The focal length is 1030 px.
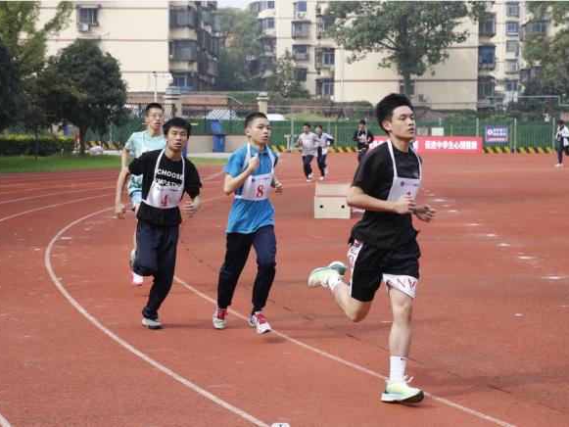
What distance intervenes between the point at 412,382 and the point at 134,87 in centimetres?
6996

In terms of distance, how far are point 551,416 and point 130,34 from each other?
7128 centimetres

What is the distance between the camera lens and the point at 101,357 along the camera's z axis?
7.66 metres

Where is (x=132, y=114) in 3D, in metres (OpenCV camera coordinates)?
(-8.60, -5.63, 58.34)

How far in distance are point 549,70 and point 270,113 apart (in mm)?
19264

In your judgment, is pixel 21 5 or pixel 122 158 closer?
pixel 122 158

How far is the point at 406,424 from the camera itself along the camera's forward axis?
5898 mm

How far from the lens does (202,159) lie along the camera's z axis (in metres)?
48.5

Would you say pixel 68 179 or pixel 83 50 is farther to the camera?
pixel 83 50

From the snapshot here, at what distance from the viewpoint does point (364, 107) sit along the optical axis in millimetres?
73338

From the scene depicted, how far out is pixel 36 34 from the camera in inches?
1672

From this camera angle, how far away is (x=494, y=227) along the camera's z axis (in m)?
17.7

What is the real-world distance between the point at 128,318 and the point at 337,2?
69.2 metres

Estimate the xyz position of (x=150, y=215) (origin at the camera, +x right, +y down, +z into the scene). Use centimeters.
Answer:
(-115, 2, 883)

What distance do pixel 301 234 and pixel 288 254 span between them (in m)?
2.62

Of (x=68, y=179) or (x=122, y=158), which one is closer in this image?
(x=122, y=158)

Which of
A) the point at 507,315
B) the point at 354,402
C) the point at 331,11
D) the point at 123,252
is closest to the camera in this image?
the point at 354,402

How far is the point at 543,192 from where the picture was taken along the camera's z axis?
26654mm

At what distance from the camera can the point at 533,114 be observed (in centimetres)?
6907

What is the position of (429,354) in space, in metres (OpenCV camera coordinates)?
(1.11, 1.08, 7.89)

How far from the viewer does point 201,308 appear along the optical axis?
9997 millimetres

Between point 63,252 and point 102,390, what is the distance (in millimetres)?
7983

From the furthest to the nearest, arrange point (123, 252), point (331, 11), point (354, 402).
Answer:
point (331, 11)
point (123, 252)
point (354, 402)
